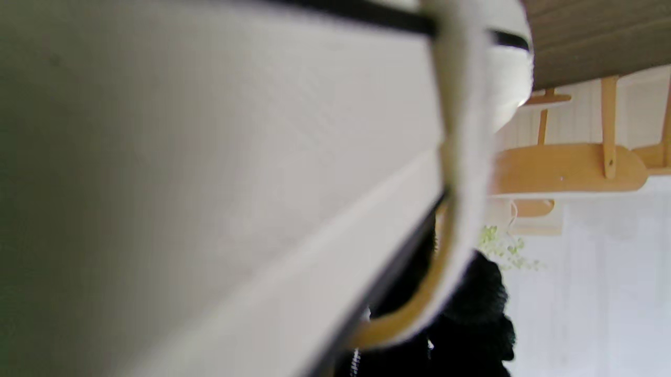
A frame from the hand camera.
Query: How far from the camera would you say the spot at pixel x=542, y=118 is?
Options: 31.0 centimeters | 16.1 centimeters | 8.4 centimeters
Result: 31.0 centimeters
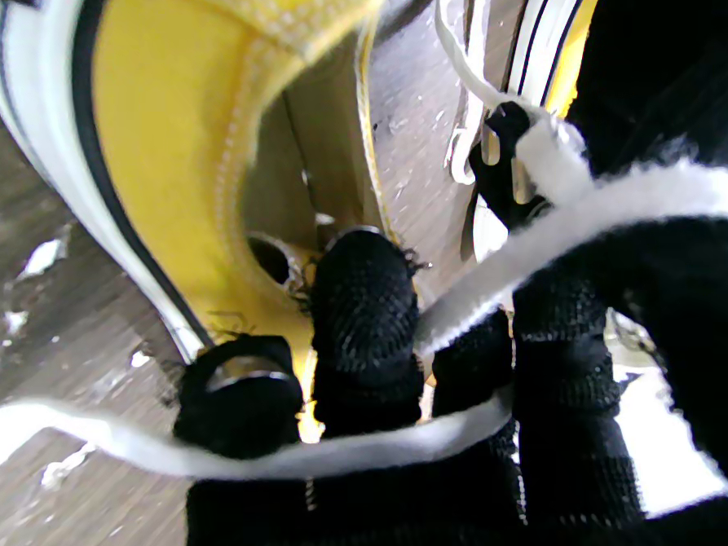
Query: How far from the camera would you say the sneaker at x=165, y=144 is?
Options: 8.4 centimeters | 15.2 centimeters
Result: 8.4 centimeters
